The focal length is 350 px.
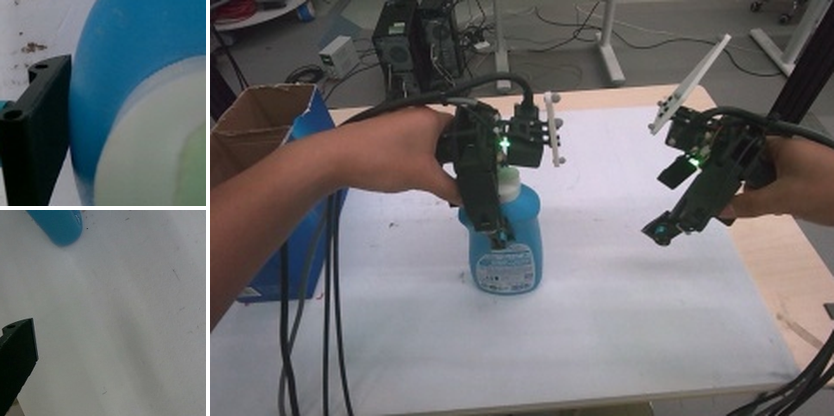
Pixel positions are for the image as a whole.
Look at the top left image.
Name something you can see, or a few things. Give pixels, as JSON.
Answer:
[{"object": "bottle", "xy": [197, 31]}]

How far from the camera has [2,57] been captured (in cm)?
23.9

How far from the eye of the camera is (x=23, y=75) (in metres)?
0.240

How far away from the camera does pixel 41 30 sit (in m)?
0.231

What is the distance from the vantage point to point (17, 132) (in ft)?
0.268

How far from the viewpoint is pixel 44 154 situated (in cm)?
9.0

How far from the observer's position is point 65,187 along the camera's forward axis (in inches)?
10.16

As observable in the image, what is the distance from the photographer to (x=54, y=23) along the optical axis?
0.749 ft

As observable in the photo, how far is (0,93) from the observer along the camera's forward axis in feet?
0.806
